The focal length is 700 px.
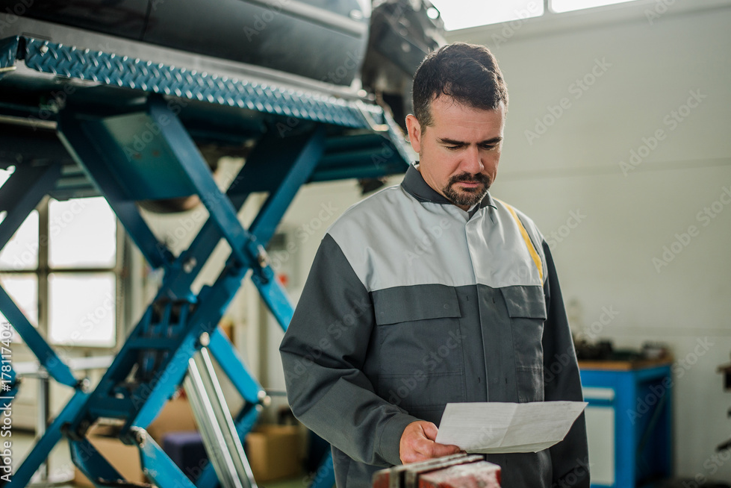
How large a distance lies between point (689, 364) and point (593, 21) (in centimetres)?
288

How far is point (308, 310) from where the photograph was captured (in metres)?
1.59

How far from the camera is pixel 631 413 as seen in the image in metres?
4.76

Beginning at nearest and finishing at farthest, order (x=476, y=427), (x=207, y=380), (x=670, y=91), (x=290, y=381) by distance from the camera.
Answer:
(x=476, y=427) < (x=290, y=381) < (x=207, y=380) < (x=670, y=91)

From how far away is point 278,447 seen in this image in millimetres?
6454

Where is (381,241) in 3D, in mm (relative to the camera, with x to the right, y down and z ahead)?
(39, -6, 1677)

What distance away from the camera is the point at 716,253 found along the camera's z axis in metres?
5.44

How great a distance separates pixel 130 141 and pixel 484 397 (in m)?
1.76

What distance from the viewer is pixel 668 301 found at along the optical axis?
220 inches

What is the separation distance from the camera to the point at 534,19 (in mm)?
6080

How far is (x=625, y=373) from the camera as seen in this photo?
15.9 ft

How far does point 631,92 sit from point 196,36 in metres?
4.28

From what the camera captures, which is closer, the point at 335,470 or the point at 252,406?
the point at 335,470

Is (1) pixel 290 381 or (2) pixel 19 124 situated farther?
(2) pixel 19 124

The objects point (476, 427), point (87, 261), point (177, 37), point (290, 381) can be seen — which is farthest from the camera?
point (87, 261)

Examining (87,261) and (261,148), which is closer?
(261,148)

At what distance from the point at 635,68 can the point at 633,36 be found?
26cm

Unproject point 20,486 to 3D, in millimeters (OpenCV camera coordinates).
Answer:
(-1399, 982, 2837)

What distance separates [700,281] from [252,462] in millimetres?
4143

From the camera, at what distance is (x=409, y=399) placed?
5.31ft

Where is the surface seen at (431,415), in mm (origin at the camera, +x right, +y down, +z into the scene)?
(153, 396, 1614)

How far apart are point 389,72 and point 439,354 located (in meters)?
2.24

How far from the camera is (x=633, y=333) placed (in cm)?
572
